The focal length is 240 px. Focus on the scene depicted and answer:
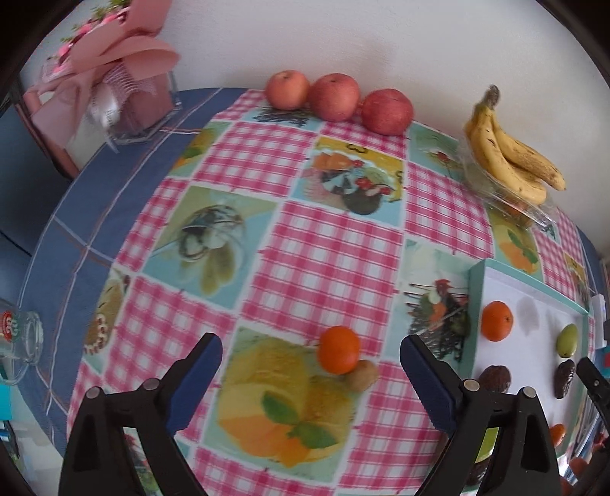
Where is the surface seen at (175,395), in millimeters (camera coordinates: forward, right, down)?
(63, -46, 44)

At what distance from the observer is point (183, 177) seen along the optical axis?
24.3 cm

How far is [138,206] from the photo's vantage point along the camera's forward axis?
228 millimetres

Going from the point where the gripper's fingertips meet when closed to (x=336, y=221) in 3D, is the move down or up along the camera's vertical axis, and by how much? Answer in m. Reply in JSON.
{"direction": "up", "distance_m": 0.081}

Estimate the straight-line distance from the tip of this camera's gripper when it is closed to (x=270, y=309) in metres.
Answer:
0.069

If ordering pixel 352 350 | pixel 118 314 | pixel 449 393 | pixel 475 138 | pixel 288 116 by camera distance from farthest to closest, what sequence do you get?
pixel 288 116, pixel 475 138, pixel 118 314, pixel 352 350, pixel 449 393

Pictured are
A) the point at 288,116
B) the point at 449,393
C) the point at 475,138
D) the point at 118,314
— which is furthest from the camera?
the point at 288,116

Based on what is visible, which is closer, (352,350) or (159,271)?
(352,350)

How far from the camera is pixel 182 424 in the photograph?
61mm

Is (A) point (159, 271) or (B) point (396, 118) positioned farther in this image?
(B) point (396, 118)

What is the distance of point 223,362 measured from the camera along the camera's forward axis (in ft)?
0.565

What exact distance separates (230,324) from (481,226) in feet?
0.983

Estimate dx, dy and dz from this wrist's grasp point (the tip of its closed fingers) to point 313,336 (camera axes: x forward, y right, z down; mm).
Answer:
(54, 4, 20)

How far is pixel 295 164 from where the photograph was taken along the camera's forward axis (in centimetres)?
24.7

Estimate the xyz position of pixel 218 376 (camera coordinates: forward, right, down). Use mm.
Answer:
(167, -74, 88)

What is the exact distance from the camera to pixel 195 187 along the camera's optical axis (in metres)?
0.237

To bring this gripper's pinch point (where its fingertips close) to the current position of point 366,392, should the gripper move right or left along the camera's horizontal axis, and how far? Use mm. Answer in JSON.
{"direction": "right", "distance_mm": 48}

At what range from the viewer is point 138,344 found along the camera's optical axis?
170 millimetres

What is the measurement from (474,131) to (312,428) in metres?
0.364

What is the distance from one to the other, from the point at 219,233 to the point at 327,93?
9.20 inches

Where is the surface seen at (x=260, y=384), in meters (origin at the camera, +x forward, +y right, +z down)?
(0.167, -0.039, 0.092)

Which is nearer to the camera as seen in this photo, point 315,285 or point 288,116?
point 315,285

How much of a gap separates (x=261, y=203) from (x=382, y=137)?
20.7 centimetres

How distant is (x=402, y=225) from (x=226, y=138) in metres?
0.247

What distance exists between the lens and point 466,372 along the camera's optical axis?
15.4cm

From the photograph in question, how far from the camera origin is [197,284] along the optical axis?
7.72 inches

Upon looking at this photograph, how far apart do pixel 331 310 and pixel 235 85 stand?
0.453 m
